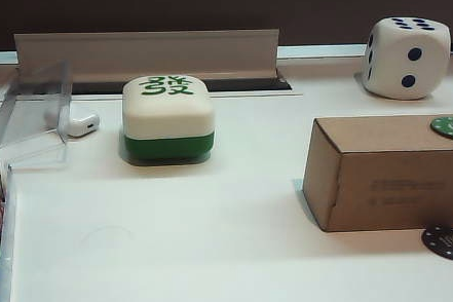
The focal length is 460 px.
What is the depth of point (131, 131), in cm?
42.3
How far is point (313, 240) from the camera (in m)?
0.35
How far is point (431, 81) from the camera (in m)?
0.56
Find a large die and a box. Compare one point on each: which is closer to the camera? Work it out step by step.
Large die: at (408, 51), depth: about 54.6 cm
Box: at (380, 172), depth: about 33.0 cm
Comparison: 33.0 < 54.6
Closer: box
